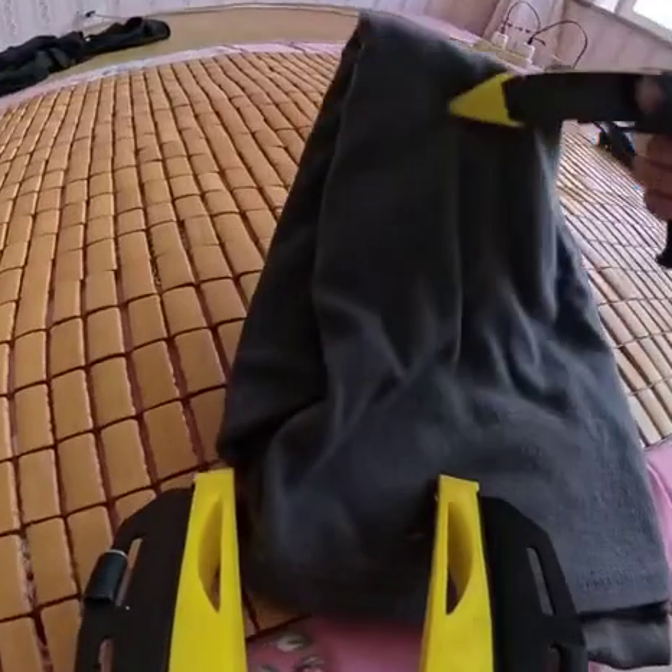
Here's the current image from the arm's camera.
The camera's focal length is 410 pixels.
Of the two, pixel [121, 276] and pixel [319, 639], the one nearest the camera is pixel [319, 639].
Pixel [2, 400] is at a depth of 7 inches.
The vector from pixel [121, 276] to pixel [2, 400] has a length of 4 inches.
Out of pixel [231, 339] and pixel [387, 655], closest to the camera is pixel [387, 655].
From the lens, pixel [56, 652] is about 4 inches away.
Looking through the camera, pixel [407, 668] is about 5 inches away.
